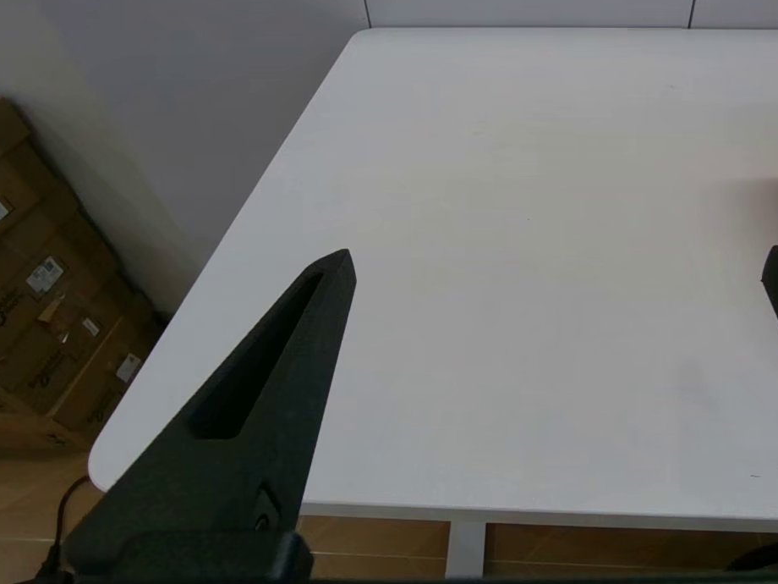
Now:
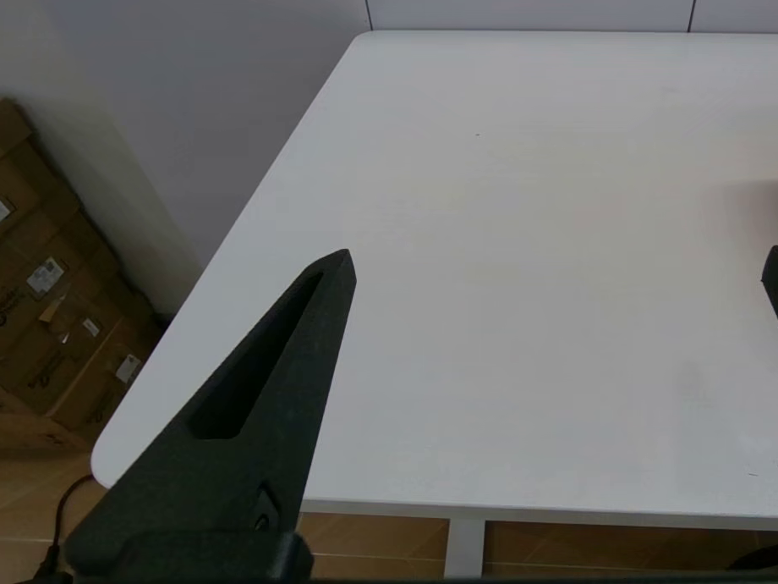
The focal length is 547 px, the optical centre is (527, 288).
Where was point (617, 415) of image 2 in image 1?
[618, 416]
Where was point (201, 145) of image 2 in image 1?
[200, 143]
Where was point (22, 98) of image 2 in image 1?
[19, 97]
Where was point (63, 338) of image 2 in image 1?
[62, 338]
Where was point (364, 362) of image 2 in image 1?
[363, 363]
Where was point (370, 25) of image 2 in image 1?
[369, 23]
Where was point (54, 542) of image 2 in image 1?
[56, 541]
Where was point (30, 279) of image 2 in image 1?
[30, 279]
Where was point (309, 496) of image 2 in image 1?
[308, 498]
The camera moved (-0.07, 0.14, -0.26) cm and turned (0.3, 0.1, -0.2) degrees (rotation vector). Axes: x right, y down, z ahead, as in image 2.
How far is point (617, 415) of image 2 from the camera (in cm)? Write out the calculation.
In image 1: (618, 416)
Lens distortion: small
Corrected for the turn = (618, 416) rotated by (-0.3, -0.1, 0.2) degrees = (617, 419)
Parallax in y = 419 − 415 = 4 px, too small to triangulate
Estimated depth ≈ 30.6 cm
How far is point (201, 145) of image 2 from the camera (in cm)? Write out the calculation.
In image 1: (200, 143)
Lens distortion: small
Corrected for the turn = (200, 143) rotated by (-0.3, -0.1, 0.2) degrees = (200, 145)
Parallax in x = 200 − 201 = -1 px, too small to triangulate
Estimated depth ≈ 82.8 cm
